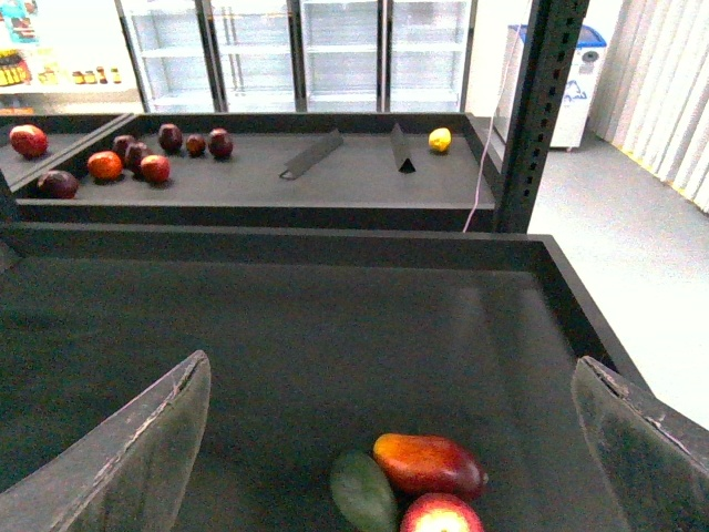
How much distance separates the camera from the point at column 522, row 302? Around 78.5 cm
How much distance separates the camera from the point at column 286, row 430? Around 55.1 cm
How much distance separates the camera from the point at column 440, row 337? Around 70.8 cm
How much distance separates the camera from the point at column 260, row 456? Around 51.9 cm
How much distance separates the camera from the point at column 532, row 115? Around 72.0 cm
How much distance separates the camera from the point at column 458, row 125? Around 154.0 cm
